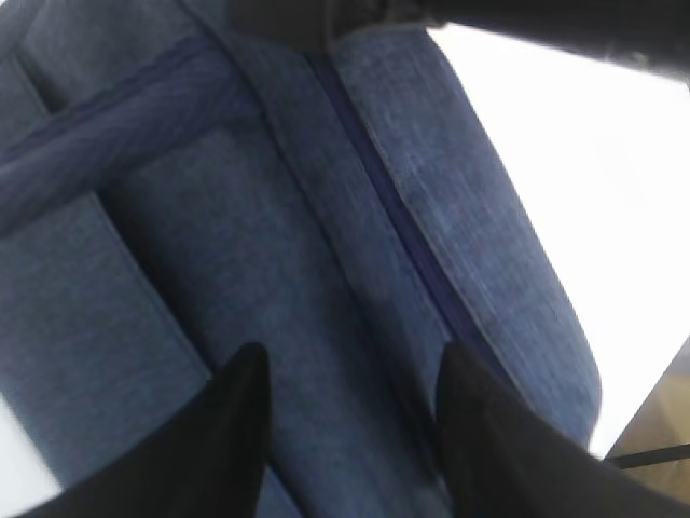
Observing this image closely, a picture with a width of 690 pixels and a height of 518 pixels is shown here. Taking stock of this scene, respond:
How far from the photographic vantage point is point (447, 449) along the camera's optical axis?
0.353ft

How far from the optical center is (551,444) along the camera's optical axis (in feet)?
0.26

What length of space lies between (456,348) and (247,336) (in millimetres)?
59

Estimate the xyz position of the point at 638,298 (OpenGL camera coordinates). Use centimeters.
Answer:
(25.3, -4.8, -46.0)

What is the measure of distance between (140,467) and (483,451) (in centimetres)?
5.1

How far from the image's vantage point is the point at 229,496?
8.3 cm

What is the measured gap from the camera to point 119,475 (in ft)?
0.23

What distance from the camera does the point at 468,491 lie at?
94mm

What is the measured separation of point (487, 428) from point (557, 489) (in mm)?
17

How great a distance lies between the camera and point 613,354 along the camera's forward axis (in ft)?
1.45

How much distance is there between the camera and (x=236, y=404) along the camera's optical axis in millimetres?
90

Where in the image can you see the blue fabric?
(215, 247)

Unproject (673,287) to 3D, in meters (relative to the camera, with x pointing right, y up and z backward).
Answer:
(0.298, -0.041, -0.486)

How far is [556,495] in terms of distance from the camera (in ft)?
0.21
